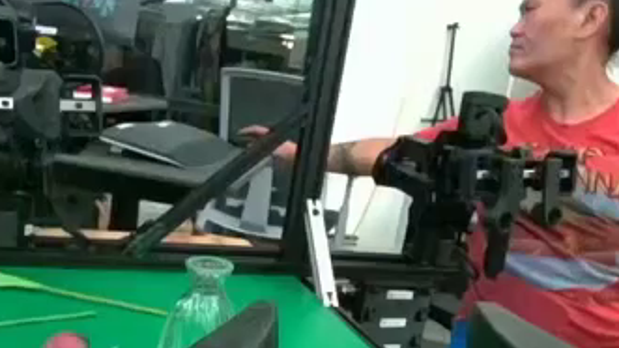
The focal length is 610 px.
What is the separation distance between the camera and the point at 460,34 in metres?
3.353

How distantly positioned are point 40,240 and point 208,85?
3031 millimetres

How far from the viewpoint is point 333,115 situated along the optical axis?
0.814 metres

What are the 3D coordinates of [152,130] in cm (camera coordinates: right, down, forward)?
(-33.6, -9.2, 131.4)

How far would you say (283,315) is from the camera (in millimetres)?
687

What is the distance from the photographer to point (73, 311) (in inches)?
23.61

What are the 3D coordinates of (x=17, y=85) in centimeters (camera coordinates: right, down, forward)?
(-25.9, -7.8, 54.8)

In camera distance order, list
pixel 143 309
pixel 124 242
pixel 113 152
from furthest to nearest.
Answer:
pixel 113 152, pixel 124 242, pixel 143 309

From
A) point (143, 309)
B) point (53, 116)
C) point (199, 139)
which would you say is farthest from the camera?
point (199, 139)

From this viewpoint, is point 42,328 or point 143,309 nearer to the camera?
point 42,328

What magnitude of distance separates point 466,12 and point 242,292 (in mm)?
2946

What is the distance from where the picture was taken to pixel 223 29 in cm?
365.2

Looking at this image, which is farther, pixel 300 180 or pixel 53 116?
pixel 300 180

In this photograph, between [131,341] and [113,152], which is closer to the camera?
[131,341]

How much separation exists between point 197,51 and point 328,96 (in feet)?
9.827

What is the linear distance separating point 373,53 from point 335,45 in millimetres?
2597

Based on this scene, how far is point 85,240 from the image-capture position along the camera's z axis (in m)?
0.754

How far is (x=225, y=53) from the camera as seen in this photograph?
3.680 m

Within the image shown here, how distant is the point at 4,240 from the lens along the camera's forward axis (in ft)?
2.280

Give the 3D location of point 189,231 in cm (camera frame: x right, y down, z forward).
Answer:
(-17.8, 8.6, 90.5)

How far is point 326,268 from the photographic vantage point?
773mm

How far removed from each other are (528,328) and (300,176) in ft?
2.411

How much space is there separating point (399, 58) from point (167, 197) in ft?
8.083
